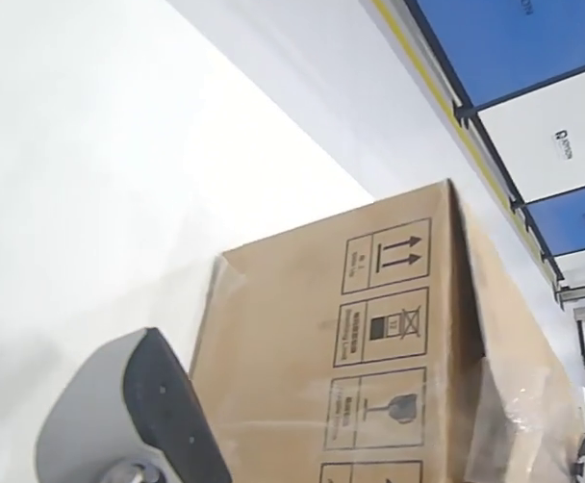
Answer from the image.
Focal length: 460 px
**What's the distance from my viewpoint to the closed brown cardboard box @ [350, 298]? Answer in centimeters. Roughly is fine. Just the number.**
22

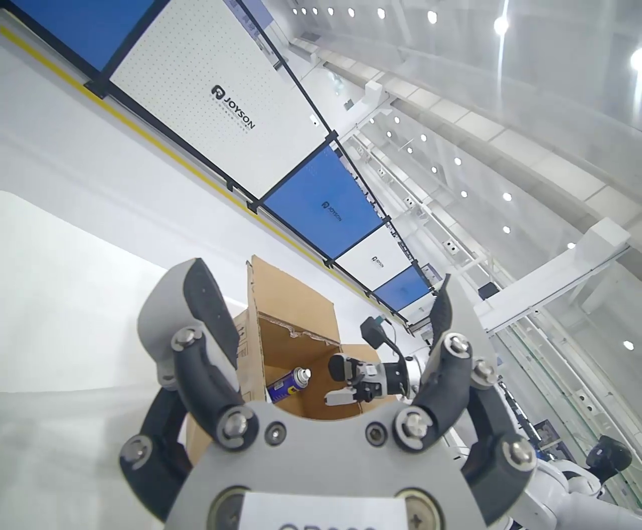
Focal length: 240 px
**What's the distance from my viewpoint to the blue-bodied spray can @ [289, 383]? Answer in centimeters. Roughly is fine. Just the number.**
49

